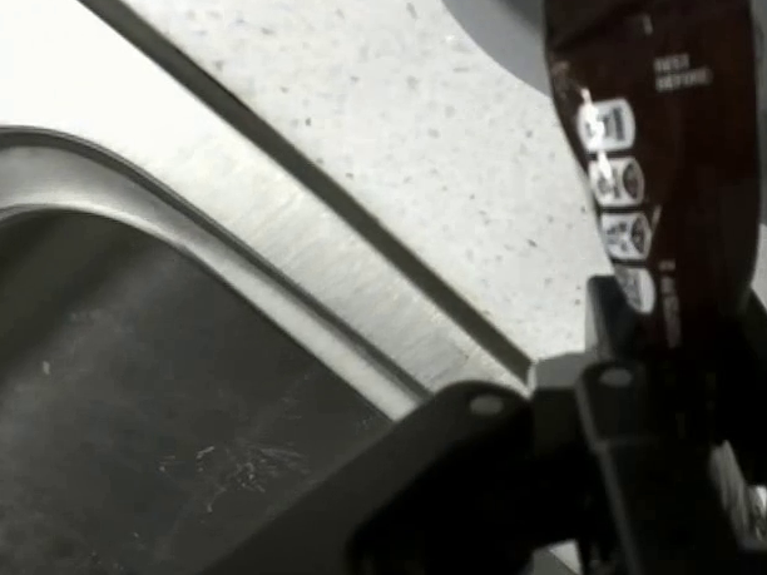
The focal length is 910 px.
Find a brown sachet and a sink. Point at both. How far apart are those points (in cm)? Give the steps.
Brown sachet: at (663, 137), depth ~ 12.5 cm
Sink: at (245, 188), depth ~ 24.2 cm
Difference in the image plane ~ 9.0 cm
Depth difference = 24.2 - 12.5 = 11.7 cm
Straight-line distance = sqrt(difference in the image plane**2 + depth difference**2) = sqrt(9.0**2 + 11.7**2) = 14.8 cm
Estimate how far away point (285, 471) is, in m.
0.47
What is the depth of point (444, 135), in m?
0.23
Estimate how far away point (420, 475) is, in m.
0.11
